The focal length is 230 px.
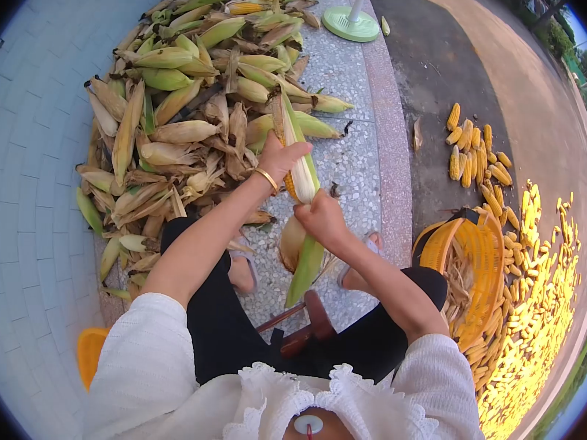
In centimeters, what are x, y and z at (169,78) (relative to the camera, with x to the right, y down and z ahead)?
(-34.7, -39.4, 47.0)

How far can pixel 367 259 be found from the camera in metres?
0.346

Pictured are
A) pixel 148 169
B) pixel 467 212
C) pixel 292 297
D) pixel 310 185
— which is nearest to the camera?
pixel 310 185

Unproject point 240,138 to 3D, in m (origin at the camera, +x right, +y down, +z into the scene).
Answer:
(-0.161, -0.246, 0.644)

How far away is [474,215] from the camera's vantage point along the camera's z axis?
0.684m

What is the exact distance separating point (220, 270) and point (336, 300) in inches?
21.96

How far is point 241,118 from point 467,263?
123.5 cm

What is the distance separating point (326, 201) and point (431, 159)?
3.070 ft

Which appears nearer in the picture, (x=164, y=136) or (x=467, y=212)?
(x=164, y=136)

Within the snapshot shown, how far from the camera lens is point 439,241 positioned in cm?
75.9

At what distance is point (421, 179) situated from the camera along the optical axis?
101.4cm

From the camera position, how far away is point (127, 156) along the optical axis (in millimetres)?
496

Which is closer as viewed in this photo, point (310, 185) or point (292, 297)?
point (310, 185)

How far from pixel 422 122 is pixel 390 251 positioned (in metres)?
0.777

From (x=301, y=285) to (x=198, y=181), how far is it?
1.415ft

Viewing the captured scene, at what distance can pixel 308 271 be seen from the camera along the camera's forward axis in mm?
424

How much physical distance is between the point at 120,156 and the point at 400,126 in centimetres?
106.1

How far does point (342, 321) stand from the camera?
832 mm

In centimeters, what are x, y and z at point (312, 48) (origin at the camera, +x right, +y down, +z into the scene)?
(9.0, -82.0, 85.4)

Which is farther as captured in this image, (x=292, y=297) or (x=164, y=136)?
(x=164, y=136)

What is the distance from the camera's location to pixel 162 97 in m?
0.561

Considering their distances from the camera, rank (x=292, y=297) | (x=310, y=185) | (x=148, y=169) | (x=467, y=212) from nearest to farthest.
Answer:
1. (x=310, y=185)
2. (x=292, y=297)
3. (x=148, y=169)
4. (x=467, y=212)

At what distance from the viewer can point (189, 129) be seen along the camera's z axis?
0.539 meters
